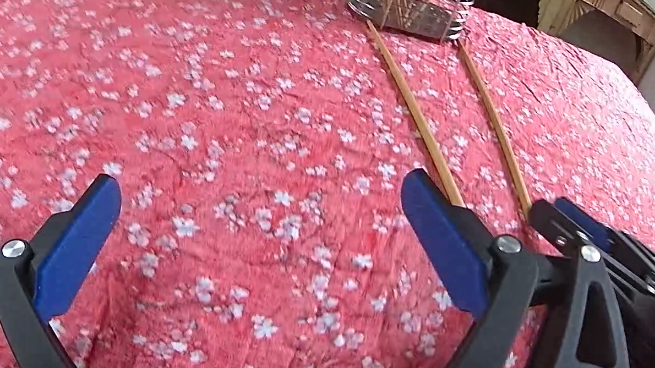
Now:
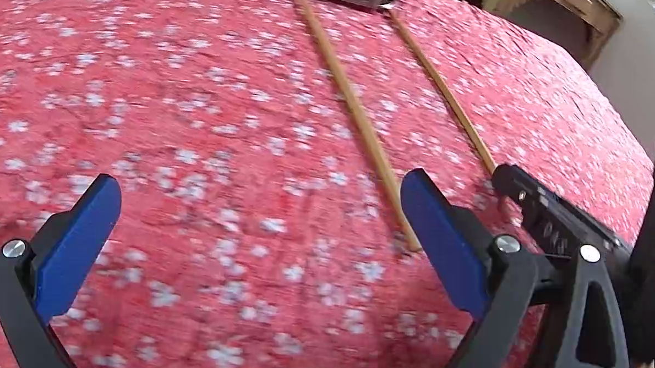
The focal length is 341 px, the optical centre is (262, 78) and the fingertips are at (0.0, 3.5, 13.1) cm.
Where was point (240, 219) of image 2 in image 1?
[333, 256]
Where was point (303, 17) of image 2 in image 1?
[378, 52]
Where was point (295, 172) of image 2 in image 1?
[380, 210]
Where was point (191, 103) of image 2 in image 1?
[282, 145]
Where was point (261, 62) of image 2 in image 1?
[344, 102]
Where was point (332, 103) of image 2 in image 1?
[410, 141]
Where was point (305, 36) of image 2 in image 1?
[381, 72]
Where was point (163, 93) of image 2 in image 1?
[255, 136]
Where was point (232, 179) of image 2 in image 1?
[324, 219]
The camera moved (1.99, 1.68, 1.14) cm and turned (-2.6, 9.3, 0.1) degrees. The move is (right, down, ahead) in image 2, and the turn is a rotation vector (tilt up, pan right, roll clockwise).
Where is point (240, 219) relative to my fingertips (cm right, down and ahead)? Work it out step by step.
Same point in image 1: (333, 256)
Lens distortion: too large to triangulate
Estimated depth ≈ 14.4 cm
Right of the camera ≈ -1.0 cm
Down from the camera ≈ 6.4 cm
From the fingertips = (right, down, depth) - fingertips = (-1.0, 6.4, 14.4) - (0.0, 3.5, 13.1) = (-1.0, 2.9, 1.3) cm
Between the fingers? no
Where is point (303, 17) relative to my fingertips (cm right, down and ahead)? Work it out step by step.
Same point in image 1: (378, 52)
Lens distortion: small
Corrected for the turn = (378, 52) rotated by (2.6, -9.3, -0.1) degrees = (319, 38)
Disparity in y = 38 - 17 = 21 px
Pixels from centre = 38 - 78 = -40 px
Depth = (focal length × move down - pixels from centre × move ahead) / disparity = (341 × 1.68 - (-40) × 1.14) / 21 = (572.88 - (-45.6)) / 21 = 618.48 / 21 = 29.5 cm
Right of the camera = (x - centre x) × depth / focal length = (303 - 262) × 29.5 / 341 = 3.5 cm
Down from the camera = (y - centre y) × depth / focal length = (17 - 78) × 29.5 / 341 = -5.3 cm
From the fingertips = (right, down, depth) - fingertips = (3.5, -5.3, 29.5) - (0.0, 3.5, 13.1) = (3.5, -8.8, 16.4) cm
Between the fingers? no
